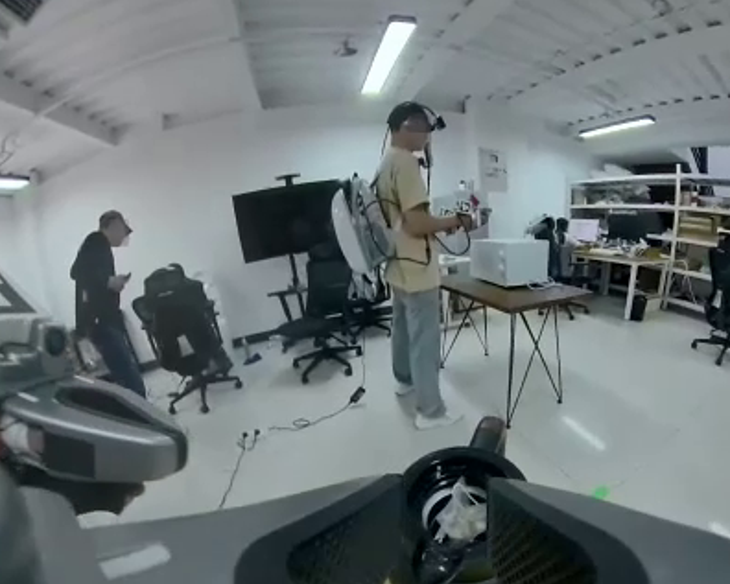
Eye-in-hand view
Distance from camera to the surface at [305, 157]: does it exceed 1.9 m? Yes
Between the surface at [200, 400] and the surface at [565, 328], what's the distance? 3.59 m
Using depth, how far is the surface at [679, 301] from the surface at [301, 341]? 4.75 m
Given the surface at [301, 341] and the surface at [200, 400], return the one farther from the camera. The surface at [301, 341]
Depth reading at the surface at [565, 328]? 2.32 m
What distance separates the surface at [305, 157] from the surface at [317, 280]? 1.67 m
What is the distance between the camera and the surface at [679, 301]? 2.07 m
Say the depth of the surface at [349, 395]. 1.99 m
